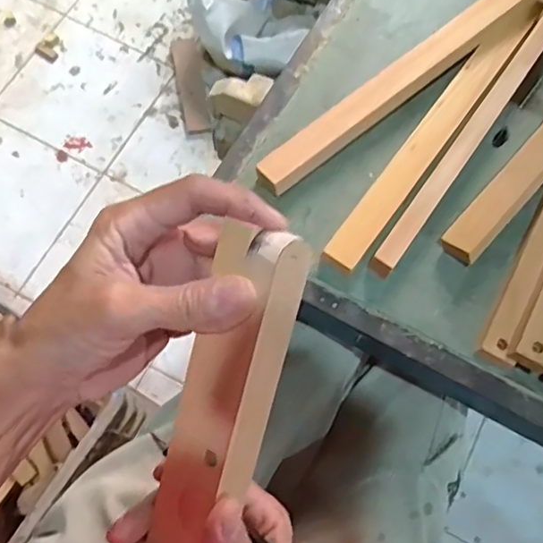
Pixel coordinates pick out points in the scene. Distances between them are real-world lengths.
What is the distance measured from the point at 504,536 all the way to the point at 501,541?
1.2cm

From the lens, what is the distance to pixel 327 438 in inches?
19.86

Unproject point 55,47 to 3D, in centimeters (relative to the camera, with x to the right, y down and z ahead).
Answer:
(-49.1, -50.7, 129.9)

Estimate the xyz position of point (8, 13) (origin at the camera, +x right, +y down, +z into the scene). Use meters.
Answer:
(-0.605, -0.592, 1.318)

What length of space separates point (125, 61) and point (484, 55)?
1011 millimetres

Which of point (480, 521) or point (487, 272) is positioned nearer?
point (487, 272)

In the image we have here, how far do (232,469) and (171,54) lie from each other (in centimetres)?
122.6

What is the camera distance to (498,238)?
0.439 meters

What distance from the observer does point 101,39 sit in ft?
4.321

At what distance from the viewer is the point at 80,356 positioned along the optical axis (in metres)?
0.231

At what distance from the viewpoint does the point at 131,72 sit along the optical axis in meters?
1.293

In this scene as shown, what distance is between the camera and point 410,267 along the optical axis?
0.428 m

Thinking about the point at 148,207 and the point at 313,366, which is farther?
the point at 313,366

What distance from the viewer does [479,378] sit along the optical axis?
405mm

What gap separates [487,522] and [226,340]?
3.171 ft

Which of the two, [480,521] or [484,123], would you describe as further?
[480,521]

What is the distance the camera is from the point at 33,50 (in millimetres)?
1295

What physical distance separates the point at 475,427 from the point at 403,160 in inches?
30.15

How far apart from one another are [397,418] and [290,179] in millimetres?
217

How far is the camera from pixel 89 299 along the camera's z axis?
8.89 inches

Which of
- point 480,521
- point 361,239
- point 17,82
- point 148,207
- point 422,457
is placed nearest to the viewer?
point 148,207

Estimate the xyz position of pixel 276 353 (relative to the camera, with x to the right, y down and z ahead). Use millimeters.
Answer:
(2, 36, 249)

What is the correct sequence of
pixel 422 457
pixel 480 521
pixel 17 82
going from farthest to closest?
pixel 17 82 → pixel 480 521 → pixel 422 457
